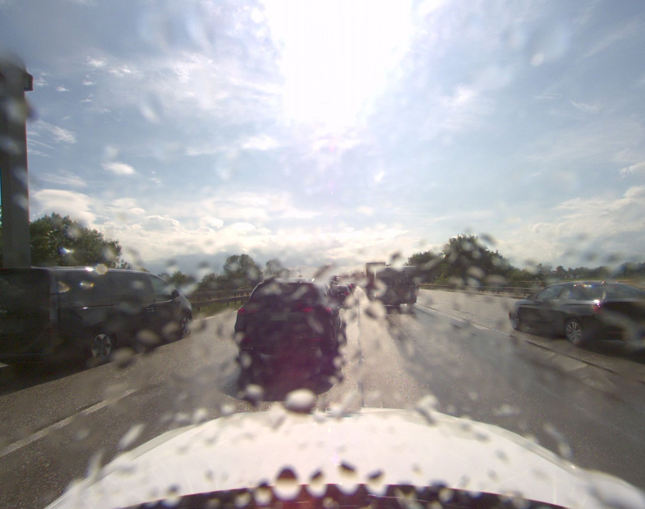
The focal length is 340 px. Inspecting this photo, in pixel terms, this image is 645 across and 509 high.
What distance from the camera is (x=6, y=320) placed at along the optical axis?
5.50m

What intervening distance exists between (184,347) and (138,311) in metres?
1.35

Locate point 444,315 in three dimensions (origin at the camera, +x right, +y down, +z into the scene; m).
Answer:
(5.20, 2.59, 13.94)

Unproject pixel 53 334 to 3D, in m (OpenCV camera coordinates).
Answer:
(-4.56, 1.36, 5.76)

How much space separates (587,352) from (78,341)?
9814mm

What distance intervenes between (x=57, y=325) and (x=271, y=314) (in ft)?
12.0

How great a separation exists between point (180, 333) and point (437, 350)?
23.1 ft

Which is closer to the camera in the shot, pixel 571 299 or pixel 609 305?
pixel 609 305

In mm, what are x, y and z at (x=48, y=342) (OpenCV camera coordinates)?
(-4538, 1451, 5619)

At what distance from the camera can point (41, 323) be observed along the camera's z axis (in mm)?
5618

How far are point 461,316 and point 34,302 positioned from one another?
1339cm

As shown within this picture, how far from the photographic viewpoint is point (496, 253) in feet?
179

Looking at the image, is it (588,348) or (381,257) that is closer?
(588,348)

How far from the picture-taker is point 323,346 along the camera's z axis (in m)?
5.51

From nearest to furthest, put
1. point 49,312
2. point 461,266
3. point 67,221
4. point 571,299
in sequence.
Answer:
point 49,312 → point 571,299 → point 67,221 → point 461,266

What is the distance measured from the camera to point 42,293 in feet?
19.0

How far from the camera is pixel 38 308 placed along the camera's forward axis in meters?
5.63

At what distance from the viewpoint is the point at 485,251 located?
175 ft

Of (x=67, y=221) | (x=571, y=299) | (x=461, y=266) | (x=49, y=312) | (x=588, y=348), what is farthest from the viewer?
(x=461, y=266)

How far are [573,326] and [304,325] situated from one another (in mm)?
6099

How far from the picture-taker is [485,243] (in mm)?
54974

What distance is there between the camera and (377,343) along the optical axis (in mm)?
8008

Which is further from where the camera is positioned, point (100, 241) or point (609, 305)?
point (100, 241)
